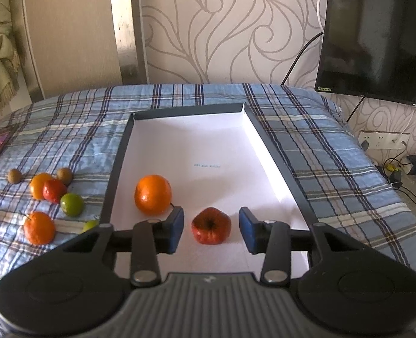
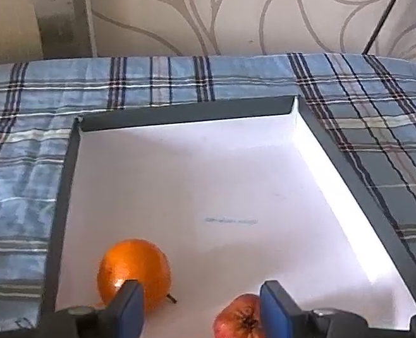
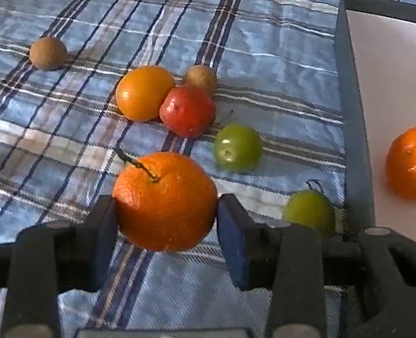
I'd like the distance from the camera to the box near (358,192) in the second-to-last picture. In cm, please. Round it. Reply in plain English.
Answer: About 27 cm from the camera.
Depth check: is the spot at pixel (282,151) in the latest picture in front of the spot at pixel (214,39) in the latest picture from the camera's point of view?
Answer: yes
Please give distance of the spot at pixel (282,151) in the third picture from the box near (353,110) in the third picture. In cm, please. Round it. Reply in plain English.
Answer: About 5 cm apart.
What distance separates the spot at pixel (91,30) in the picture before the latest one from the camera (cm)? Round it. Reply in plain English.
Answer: Its depth is about 60 cm.
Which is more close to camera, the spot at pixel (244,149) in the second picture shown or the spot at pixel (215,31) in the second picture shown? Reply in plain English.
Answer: The spot at pixel (244,149) in the second picture shown.
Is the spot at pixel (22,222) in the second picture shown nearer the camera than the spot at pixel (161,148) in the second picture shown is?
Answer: yes
